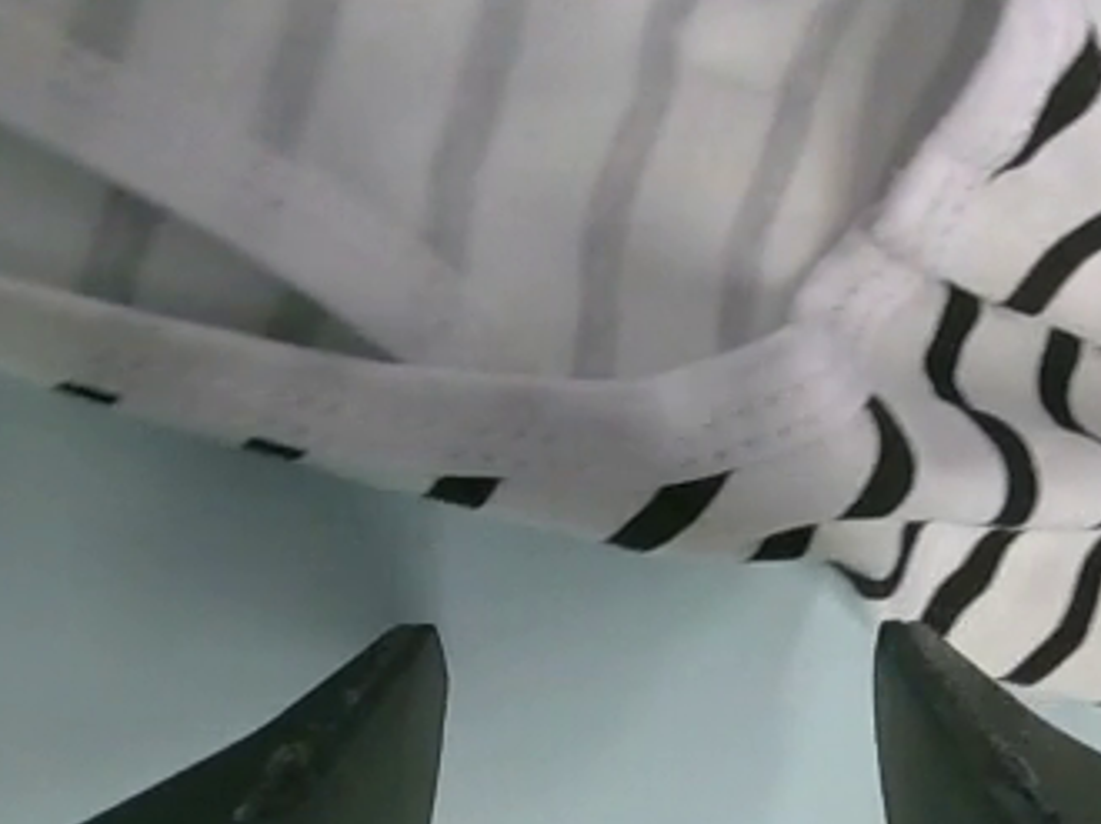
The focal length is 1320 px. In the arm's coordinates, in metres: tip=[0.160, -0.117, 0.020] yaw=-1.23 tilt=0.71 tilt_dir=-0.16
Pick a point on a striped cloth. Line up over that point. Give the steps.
Striped cloth: pixel (1075, 165)
Where the gripper would land: (621, 600)
Gap right in the image ≈ 0.051 m
Gap up in the image ≈ 0.049 m
Image right, in the arm's axes = (cos(yaw), sin(yaw)) = (cos(-1.23), sin(-1.23)) = (0.334, -0.942)
Image up, in the arm's axes = (-sin(yaw), cos(yaw)) = (0.942, 0.334)
Move = gap right × image right + gap up × image up = 0.051 × (0.334, -0.942) + 0.049 × (0.942, 0.334) = (0.063, -0.032) m
New position = tip + move = (0.160, -0.117) + (0.063, -0.032) = (0.223, -0.149) m
Length of the move = √(0.063² + (-0.032)²) = 0.071 m
Lined up to begin with (within 0.02 m)? 0.071 ≥ 0.02, so no
